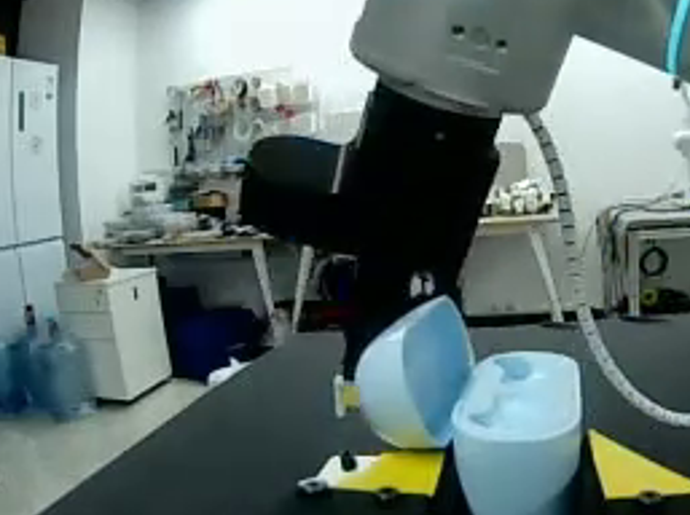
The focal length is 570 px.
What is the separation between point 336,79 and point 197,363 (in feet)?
5.924

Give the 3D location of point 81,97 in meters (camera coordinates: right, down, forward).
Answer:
(-1.787, -0.959, 3.327)

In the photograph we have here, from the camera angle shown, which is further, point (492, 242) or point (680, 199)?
point (492, 242)

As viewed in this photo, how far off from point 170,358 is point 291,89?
1715 mm

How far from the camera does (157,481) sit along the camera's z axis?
16.10 inches

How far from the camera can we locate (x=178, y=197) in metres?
3.691

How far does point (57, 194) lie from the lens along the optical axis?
3.296 metres

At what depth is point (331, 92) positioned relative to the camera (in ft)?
10.896

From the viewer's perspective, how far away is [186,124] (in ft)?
12.107

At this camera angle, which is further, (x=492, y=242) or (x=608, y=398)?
(x=492, y=242)

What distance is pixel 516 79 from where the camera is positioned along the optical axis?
0.208 m

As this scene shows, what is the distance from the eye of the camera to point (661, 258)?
95.36 inches

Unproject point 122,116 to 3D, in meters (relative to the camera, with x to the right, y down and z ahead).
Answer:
(-1.619, -0.919, 3.691)

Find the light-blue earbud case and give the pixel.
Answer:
[516, 476]

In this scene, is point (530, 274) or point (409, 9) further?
point (530, 274)

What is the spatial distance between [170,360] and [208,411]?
266.6cm

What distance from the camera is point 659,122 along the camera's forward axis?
265.6 cm

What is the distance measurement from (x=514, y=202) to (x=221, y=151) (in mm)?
1917
